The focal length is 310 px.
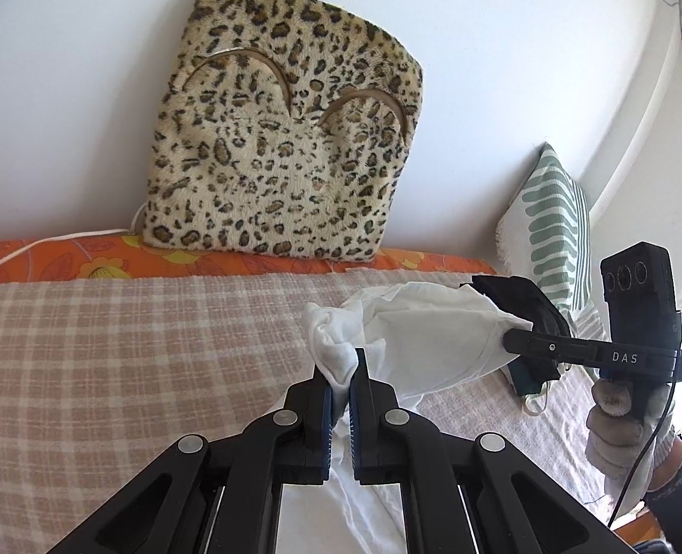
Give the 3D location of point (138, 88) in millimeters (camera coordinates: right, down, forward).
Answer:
(-253, -236, 266)

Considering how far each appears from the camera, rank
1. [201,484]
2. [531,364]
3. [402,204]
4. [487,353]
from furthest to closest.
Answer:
[402,204], [531,364], [487,353], [201,484]

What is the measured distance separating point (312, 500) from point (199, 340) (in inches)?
7.06

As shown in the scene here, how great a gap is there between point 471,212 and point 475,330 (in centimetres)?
65.6

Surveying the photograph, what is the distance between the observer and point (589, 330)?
2.907 feet

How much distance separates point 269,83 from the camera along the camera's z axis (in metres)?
0.309

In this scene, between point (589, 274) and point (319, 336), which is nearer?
point (319, 336)

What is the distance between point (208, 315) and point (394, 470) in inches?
10.91

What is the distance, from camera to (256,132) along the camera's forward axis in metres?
0.335

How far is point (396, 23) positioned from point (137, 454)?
0.606 meters

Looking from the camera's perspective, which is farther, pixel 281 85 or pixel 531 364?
pixel 531 364

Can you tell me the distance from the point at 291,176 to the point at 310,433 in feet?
1.175

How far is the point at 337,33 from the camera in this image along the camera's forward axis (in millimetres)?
298

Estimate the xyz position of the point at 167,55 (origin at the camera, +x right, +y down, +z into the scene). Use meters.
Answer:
(-0.212, -0.273, 0.257)

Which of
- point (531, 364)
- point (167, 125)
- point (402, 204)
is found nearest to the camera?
point (167, 125)

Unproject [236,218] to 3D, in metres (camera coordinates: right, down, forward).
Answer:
(-0.133, -0.075, 0.370)

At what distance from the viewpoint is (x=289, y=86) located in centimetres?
32.4

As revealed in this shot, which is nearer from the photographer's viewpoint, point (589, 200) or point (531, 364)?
point (531, 364)

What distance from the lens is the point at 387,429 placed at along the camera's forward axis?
7.7cm

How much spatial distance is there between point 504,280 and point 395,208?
0.267 m

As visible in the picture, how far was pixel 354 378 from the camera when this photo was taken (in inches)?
3.94

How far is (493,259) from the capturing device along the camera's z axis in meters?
0.872

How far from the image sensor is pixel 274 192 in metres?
0.383
